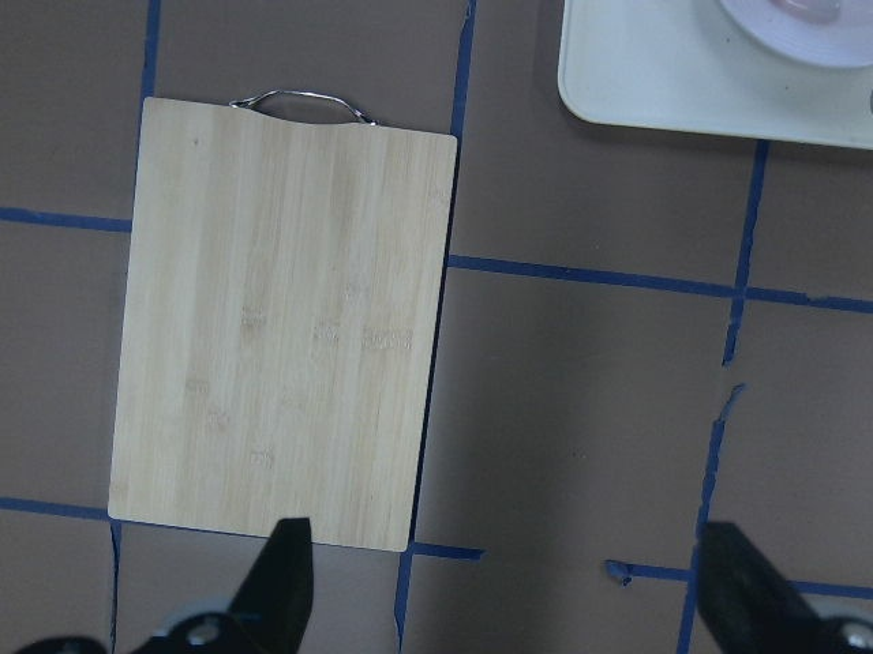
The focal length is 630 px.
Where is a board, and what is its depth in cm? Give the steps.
Position in the image: (289, 239)
Endpoints: (254, 535), (300, 124)
Size in pixels = √((300 − 254)² + (535 − 124)²) = 414 px
Real size ≈ 33.2 cm
Depth = focal length × real size / size in pixels = 630 × 33.2 / 414 = 50.5 cm
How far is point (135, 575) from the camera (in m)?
0.529
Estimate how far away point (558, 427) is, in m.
0.517
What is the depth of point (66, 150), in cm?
49.9
